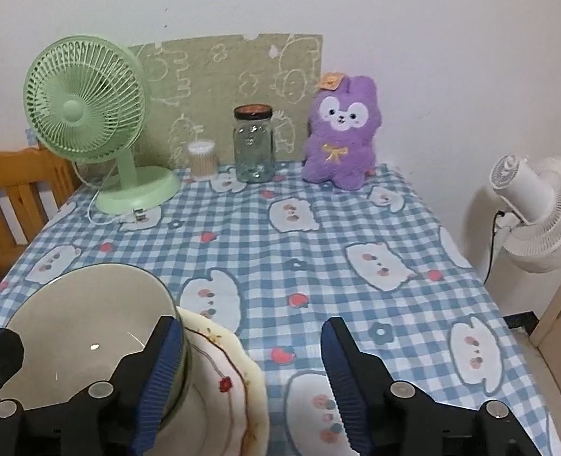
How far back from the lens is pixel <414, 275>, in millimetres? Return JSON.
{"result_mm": 417}
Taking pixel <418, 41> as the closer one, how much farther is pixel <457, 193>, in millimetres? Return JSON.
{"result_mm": 204}
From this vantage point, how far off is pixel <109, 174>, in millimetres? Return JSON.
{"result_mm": 633}
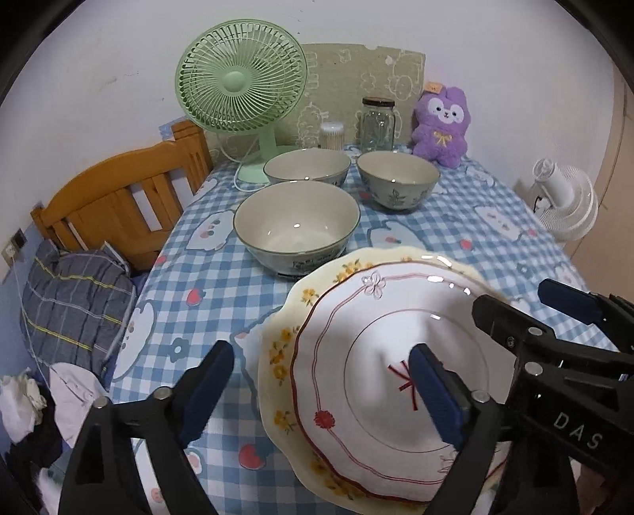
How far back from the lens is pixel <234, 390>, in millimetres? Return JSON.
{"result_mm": 189}
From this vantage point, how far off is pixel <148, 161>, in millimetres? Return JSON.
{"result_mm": 486}
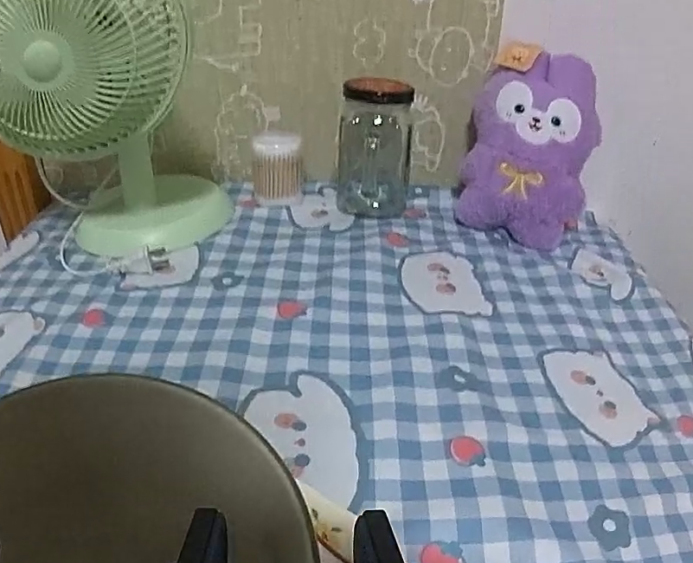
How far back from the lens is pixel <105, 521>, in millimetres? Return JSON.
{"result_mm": 131}
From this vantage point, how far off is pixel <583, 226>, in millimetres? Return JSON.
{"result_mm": 608}
